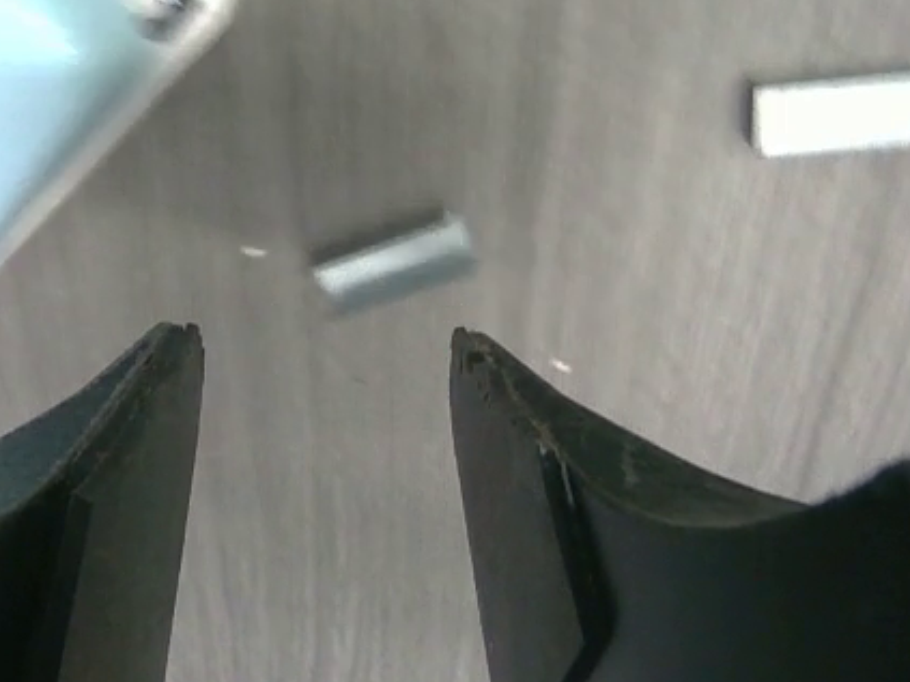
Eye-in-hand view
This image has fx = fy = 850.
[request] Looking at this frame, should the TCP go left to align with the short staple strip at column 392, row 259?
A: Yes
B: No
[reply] B
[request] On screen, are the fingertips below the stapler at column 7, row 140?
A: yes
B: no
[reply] A
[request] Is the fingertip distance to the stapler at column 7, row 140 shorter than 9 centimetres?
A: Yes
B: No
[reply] A
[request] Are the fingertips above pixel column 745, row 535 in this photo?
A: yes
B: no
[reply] A
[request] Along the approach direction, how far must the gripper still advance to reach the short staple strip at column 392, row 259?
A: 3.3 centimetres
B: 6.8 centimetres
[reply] A
